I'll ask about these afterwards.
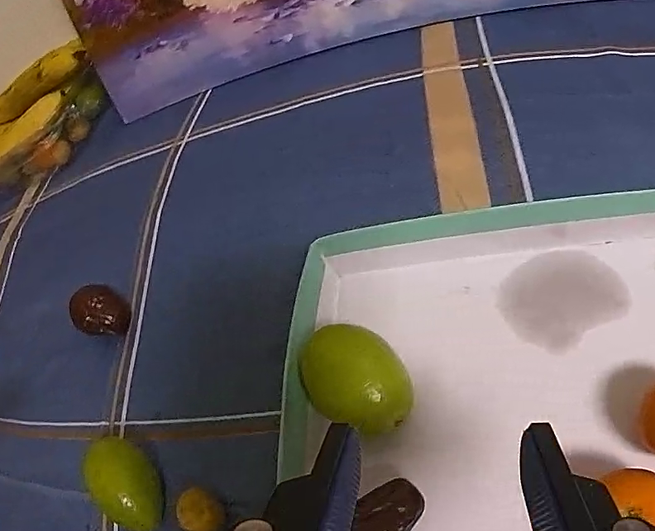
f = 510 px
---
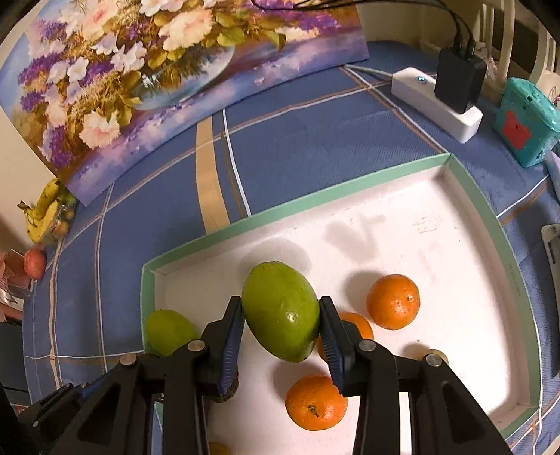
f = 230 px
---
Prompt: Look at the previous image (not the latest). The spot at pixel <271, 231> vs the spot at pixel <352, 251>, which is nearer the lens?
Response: the spot at pixel <352, 251>

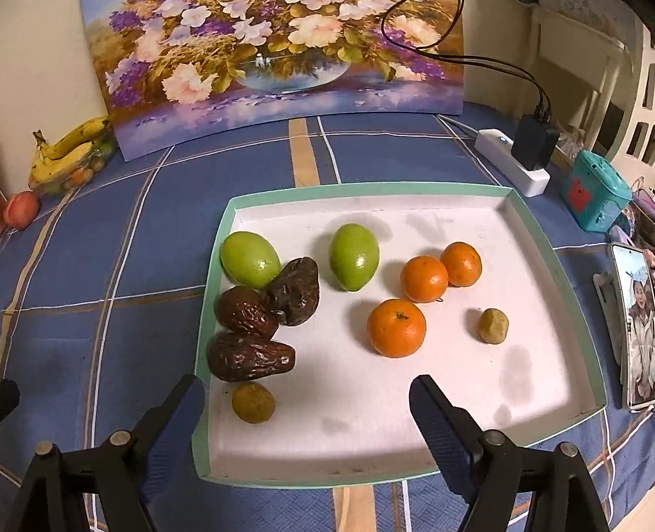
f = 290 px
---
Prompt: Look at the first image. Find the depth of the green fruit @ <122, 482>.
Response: 209 mm

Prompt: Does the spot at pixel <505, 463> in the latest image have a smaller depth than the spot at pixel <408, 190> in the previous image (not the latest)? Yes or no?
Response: yes

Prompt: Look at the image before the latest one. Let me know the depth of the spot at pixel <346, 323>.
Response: 89 mm

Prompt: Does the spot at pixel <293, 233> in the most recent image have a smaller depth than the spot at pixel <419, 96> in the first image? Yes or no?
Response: yes

